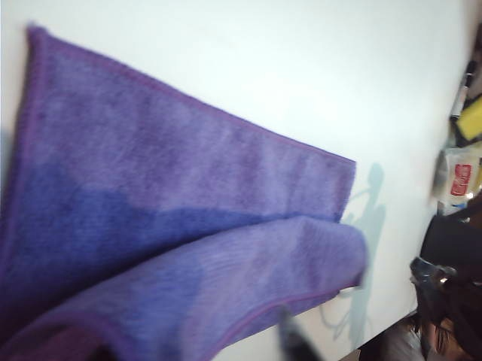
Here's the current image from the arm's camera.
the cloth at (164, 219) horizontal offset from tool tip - left: 3.1 cm
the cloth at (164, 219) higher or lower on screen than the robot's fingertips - higher
